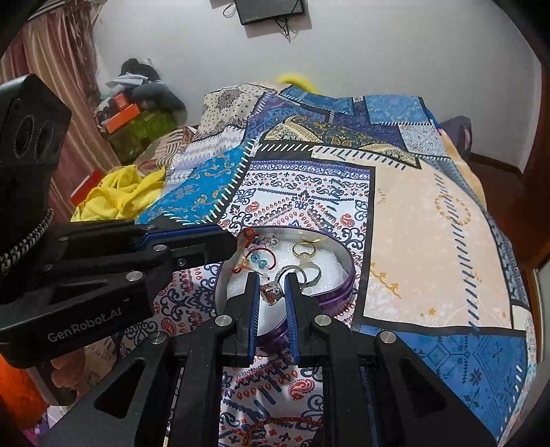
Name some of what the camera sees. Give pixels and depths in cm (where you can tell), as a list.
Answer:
- bedspread (423, 241): 16.3 cm
- round purple tin (347, 287): 12.8 cm
- red bracelet (275, 425)
- sparkly ring (272, 292)
- gold ring (304, 250)

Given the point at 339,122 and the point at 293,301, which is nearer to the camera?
the point at 293,301

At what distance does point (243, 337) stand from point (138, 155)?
1.736 metres

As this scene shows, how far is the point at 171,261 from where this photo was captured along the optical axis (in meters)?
0.095

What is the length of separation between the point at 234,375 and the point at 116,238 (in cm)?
12.1

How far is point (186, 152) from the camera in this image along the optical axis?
57.3 cm

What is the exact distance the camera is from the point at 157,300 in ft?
0.504

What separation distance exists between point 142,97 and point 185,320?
1.688 m

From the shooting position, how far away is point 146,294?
6.8 cm

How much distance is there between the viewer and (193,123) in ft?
5.219

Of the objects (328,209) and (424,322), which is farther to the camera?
(328,209)

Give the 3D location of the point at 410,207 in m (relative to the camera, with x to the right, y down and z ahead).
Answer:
(0.156, -0.022, 0.195)

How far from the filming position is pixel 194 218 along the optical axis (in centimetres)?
24.5

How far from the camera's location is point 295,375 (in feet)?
0.377

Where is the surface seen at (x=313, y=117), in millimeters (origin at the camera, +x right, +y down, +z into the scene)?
(133, -320, 551)

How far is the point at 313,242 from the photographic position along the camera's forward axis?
0.167 m

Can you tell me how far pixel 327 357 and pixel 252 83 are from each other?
29.94 inches

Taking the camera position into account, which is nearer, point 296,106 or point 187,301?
point 187,301
